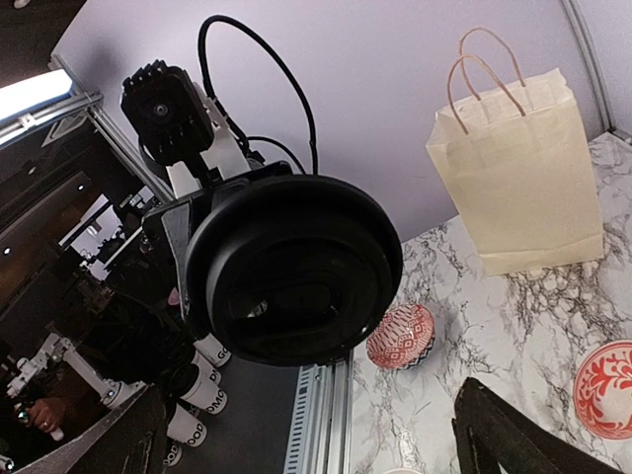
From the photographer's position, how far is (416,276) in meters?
0.658

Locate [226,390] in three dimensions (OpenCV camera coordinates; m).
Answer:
(-0.196, 0.374, 0.746)

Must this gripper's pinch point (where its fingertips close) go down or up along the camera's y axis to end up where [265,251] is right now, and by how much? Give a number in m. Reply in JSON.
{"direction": "up", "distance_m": 0.046}

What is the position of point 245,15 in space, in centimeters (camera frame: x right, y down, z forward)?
(-12.4, -43.6, 57.2)

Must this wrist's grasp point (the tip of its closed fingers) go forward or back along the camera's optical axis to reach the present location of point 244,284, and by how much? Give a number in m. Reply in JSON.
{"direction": "forward", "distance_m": 0.025}

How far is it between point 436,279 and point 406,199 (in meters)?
0.225

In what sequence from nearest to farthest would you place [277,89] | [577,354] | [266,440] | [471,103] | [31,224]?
[577,354] → [471,103] → [266,440] → [277,89] → [31,224]

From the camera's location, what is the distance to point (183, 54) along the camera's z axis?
2.024 feet

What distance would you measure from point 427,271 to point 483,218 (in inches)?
8.54

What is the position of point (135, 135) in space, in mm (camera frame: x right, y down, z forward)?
(-422, -243, 739)

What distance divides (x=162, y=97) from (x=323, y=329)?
0.436 feet

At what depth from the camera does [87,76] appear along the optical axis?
0.649 metres

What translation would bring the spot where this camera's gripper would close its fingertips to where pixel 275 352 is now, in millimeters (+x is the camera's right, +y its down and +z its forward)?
(-15, -4, 40)

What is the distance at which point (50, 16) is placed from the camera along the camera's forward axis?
1785mm

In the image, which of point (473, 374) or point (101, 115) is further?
point (101, 115)

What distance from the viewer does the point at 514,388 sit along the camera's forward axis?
359mm

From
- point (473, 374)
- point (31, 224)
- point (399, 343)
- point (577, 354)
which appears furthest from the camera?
point (31, 224)

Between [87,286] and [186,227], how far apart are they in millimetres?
3517

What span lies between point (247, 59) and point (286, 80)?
9.3cm

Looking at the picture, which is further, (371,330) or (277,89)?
(277,89)

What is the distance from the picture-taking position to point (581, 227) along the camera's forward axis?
37.3 cm

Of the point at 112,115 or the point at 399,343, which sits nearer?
the point at 399,343

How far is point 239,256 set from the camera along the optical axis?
0.362 feet

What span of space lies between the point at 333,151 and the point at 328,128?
5.2cm

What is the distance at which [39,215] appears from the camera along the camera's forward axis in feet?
12.178

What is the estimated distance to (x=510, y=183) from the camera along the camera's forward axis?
38.9cm

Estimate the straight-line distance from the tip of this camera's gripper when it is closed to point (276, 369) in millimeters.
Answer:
656
